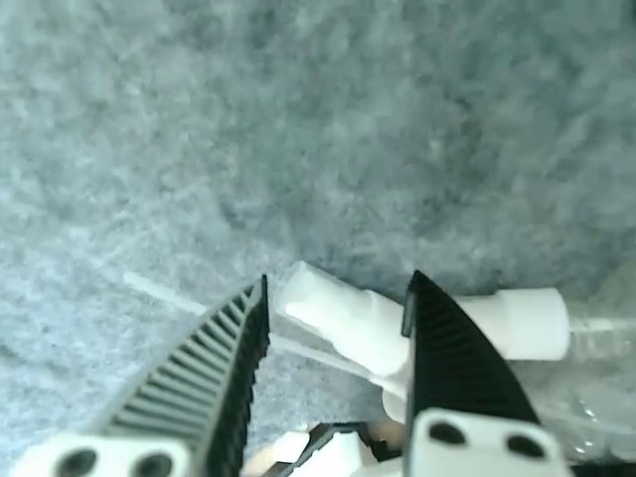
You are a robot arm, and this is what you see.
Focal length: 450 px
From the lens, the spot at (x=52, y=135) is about 4 inches away.
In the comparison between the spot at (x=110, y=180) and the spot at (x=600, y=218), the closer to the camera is the spot at (x=110, y=180).
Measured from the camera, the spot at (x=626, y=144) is 5 inches away.
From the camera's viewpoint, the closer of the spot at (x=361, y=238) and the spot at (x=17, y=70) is the spot at (x=17, y=70).
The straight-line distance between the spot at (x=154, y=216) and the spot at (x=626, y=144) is 5 inches.
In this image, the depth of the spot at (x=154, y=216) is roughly 5 inches.
